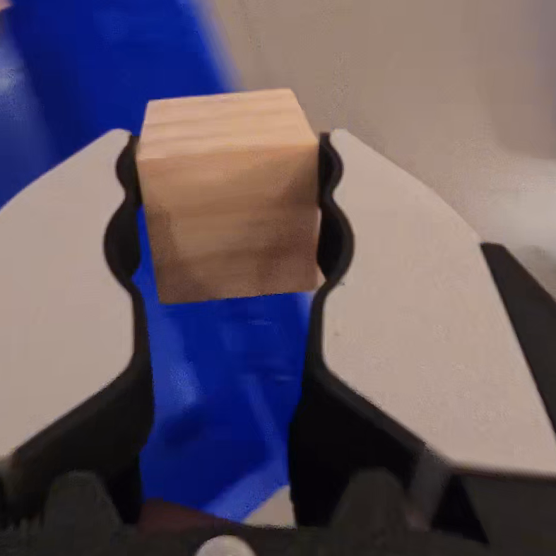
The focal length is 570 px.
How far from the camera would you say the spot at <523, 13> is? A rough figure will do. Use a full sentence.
The range from the camera to the spot at <523, 13> is 45 cm.

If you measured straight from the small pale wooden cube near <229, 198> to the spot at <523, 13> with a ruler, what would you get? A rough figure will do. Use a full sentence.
In the real scene, the small pale wooden cube near <229, 198> and the spot at <523, 13> are separated by 44 cm, point to point.

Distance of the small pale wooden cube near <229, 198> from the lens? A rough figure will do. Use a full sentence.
The small pale wooden cube near <229, 198> is at a depth of 12 cm.

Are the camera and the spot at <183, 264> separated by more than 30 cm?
No

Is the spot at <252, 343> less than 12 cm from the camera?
No

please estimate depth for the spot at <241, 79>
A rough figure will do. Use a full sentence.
In camera coordinates, the spot at <241, 79> has a depth of 31 cm.

